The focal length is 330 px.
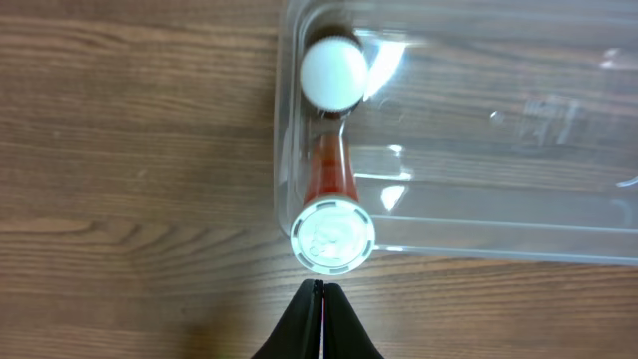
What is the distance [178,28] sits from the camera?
23.4 centimetres

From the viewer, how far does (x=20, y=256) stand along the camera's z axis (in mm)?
295

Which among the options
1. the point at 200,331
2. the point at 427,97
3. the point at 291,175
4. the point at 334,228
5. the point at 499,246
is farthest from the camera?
the point at 200,331

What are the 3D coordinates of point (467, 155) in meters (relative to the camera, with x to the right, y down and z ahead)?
(0.121, -0.020, 0.264)

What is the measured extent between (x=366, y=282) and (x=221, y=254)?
13.6 cm

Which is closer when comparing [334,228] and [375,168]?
[334,228]

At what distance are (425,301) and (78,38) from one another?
363 mm

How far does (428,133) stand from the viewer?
0.258m

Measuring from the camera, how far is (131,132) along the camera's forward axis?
0.847 ft

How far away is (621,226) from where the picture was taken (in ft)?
0.936

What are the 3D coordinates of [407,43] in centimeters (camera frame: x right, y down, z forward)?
(6.5, -10.0, 23.7)

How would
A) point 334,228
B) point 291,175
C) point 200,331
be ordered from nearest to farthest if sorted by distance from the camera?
1. point 334,228
2. point 291,175
3. point 200,331

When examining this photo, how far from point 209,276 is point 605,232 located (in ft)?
1.188

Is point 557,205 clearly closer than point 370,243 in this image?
No

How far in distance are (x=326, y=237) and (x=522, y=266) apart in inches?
10.21

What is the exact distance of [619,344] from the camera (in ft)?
1.080

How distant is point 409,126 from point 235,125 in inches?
5.41

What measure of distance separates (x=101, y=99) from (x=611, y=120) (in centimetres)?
40.1

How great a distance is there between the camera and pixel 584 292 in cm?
30.9

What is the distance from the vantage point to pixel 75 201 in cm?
27.7

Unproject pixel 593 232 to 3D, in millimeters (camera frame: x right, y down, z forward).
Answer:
(246, 48, 287)

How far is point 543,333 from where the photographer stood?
0.325 metres

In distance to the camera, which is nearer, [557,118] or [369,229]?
[369,229]
